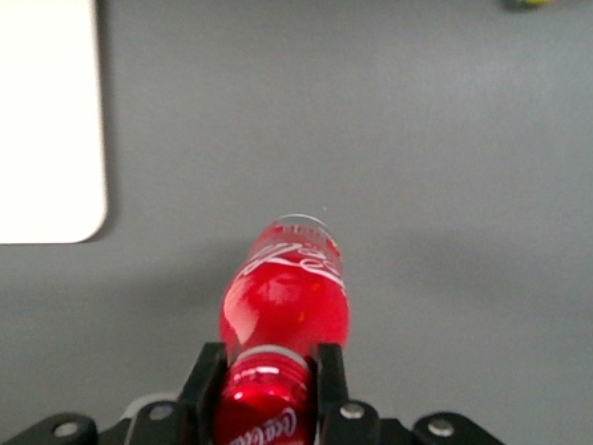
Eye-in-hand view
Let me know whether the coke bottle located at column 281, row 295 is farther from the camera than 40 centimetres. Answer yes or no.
No
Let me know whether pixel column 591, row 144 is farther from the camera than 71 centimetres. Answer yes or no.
No
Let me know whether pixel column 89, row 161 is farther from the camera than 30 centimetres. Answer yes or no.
Yes
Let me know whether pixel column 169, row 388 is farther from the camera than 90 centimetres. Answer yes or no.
No
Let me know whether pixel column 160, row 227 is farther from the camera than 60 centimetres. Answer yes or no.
No
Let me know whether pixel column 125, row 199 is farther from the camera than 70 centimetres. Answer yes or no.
No
